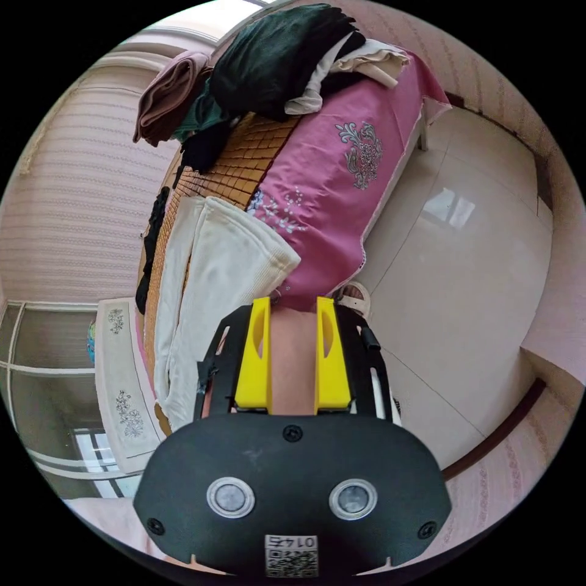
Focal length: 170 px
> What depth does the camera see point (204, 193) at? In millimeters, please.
Approx. 403 millimeters.
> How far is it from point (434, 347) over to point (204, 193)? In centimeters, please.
Approx. 93.0 centimeters.
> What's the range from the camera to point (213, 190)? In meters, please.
Approx. 0.364 meters.
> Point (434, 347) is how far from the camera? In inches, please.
Approx. 19.4 inches.
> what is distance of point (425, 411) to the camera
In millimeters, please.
Approx. 473 millimeters.
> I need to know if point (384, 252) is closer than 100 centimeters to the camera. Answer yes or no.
Yes.
